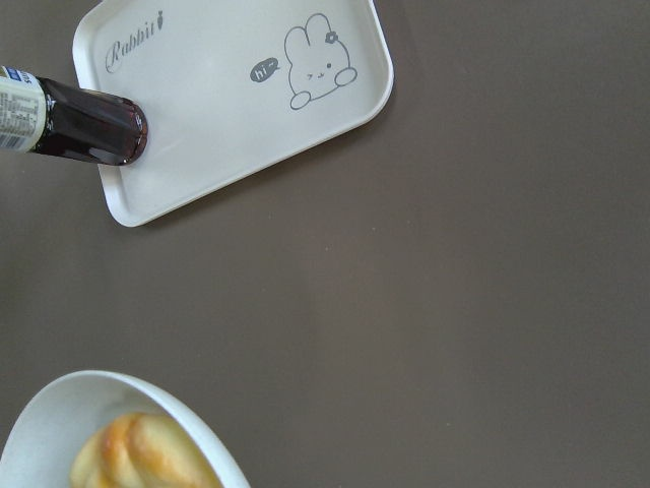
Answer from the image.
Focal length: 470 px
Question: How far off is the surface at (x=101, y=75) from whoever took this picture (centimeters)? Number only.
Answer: 47.4

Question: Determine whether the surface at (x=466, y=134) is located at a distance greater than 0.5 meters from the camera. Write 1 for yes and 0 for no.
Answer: 0

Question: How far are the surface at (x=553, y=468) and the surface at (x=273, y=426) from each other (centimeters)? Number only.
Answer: 21.2

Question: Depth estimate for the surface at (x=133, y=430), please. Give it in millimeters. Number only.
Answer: 189

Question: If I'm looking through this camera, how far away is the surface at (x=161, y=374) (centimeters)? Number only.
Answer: 45.1

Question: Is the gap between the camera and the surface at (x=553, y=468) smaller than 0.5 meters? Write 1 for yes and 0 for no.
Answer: 1

